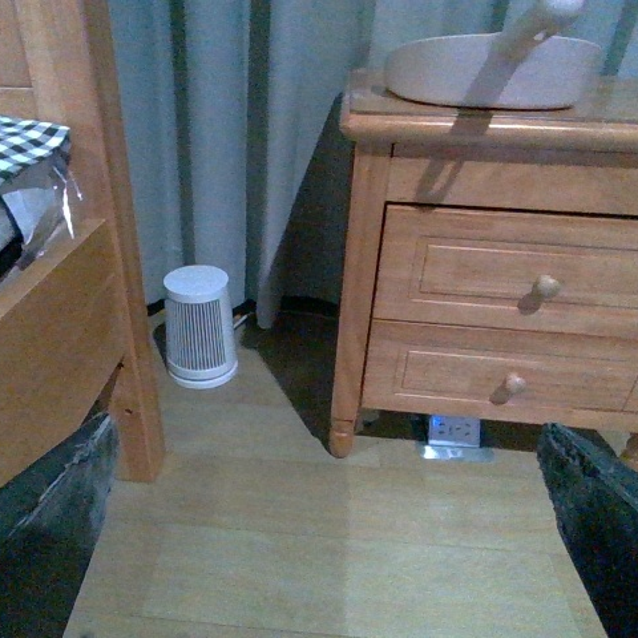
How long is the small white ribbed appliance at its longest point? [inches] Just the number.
8.7
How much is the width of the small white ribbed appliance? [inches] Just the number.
4.5
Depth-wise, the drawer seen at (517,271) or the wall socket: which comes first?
drawer
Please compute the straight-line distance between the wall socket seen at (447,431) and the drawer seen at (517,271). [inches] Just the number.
12.3
